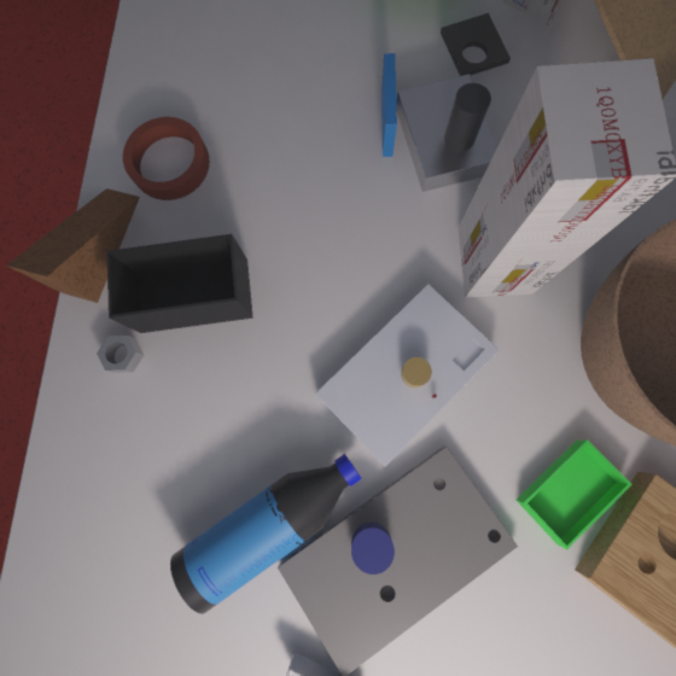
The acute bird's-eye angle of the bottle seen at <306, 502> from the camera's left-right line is 35°.
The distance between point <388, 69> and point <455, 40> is 5.4 in.
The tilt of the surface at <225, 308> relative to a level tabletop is 89°.
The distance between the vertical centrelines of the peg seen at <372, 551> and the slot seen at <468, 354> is 8.5 in.
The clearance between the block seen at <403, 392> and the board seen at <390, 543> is 0.8 in.
